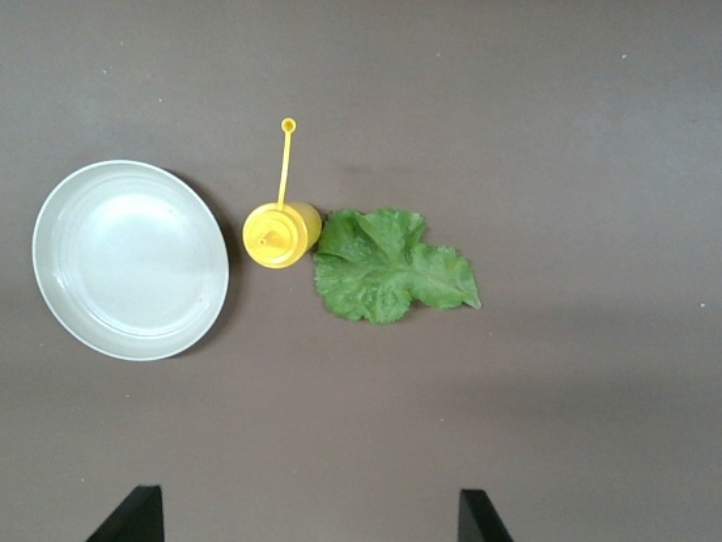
- Do we move right or left to line up with the yellow squeeze bottle?
- Hmm, left.
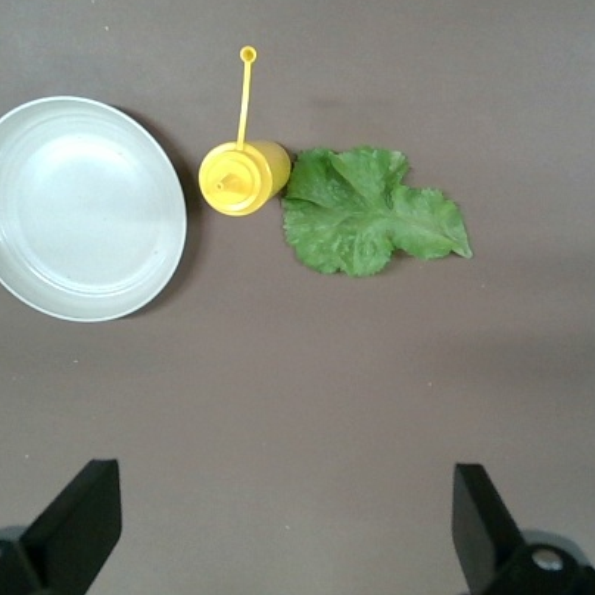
- Do we move right or left to line up with the cream-white plate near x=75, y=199?
- Hmm, left.
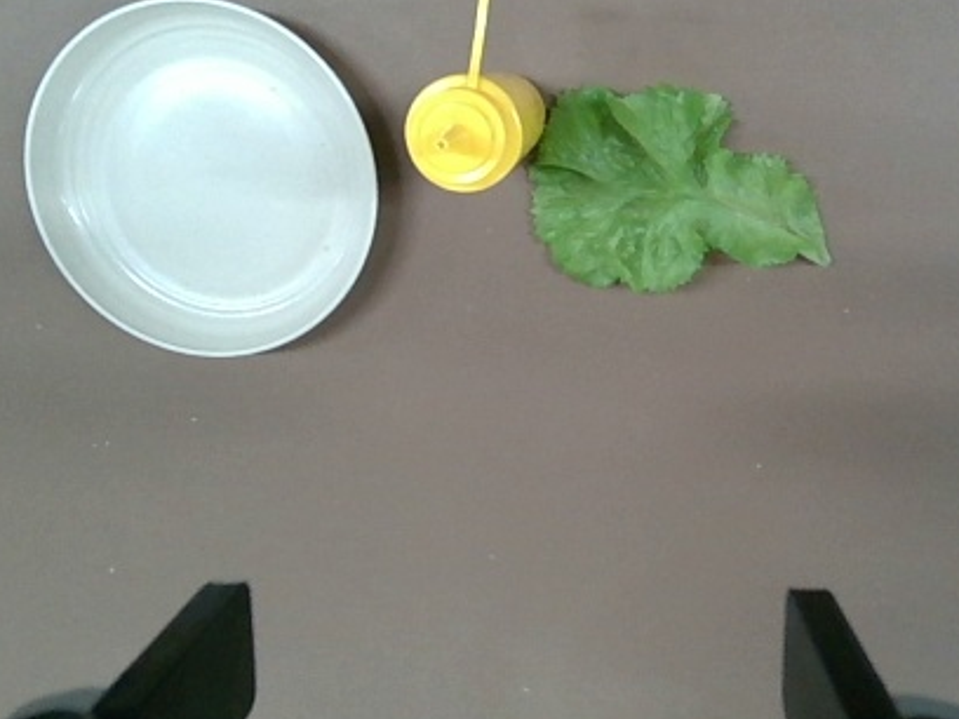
- Do we move right or left to line up with the lettuce leaf?
- Hmm, right.
